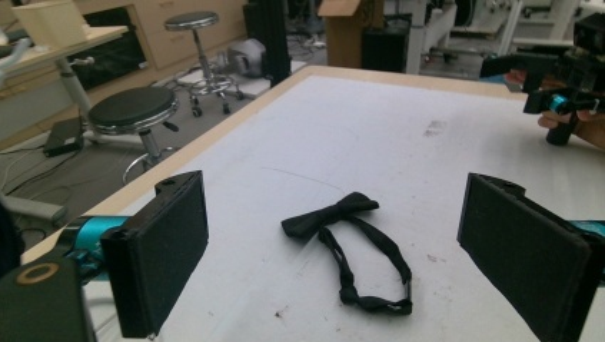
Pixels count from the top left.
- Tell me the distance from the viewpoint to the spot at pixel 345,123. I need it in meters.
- 0.496 m.
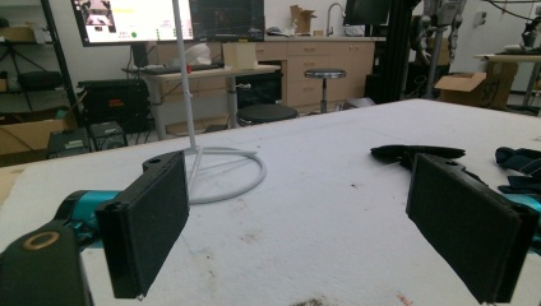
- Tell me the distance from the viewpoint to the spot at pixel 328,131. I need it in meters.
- 0.451 m.
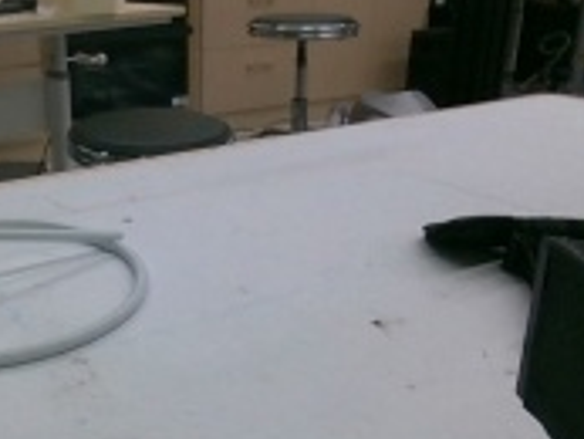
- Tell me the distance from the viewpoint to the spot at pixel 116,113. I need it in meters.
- 1.459 m.
